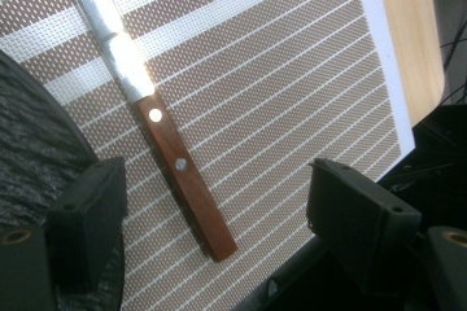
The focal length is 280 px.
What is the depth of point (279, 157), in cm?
17.5
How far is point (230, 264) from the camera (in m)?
0.171
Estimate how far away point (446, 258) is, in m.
0.055
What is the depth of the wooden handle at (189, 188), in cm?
14.9
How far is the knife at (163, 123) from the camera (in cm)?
13.5
